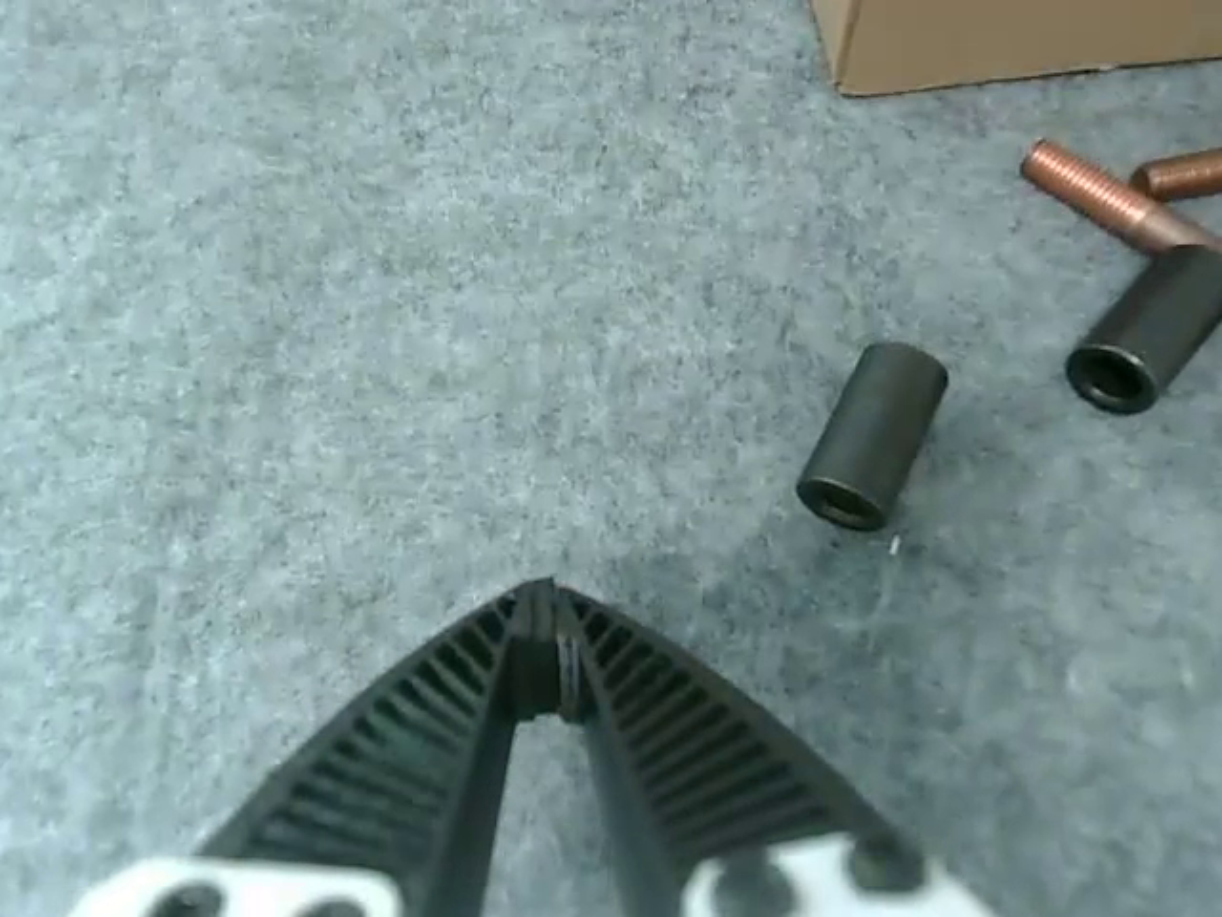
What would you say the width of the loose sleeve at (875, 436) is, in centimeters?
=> 1.7 centimeters
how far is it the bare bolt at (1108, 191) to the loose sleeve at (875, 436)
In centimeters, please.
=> 8.6 centimeters
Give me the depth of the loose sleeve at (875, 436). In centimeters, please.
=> 16.1 centimeters
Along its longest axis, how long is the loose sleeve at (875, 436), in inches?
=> 1.5 inches
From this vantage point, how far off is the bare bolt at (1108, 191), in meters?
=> 0.190 meters
